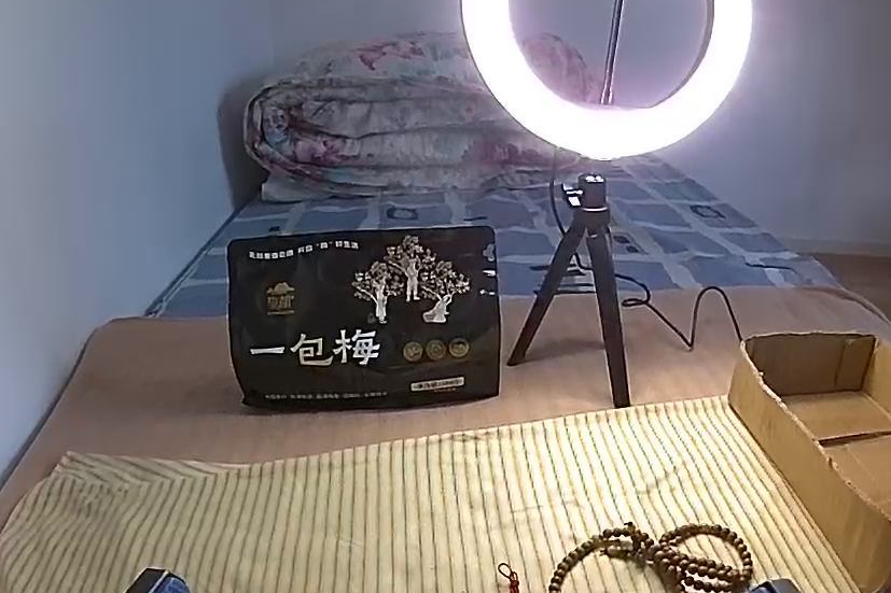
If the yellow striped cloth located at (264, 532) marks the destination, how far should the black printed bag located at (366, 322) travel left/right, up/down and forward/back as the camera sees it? left 0.057 metres, down 0.159 metres, back 0.121 metres
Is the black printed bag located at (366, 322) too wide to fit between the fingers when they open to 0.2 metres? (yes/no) no
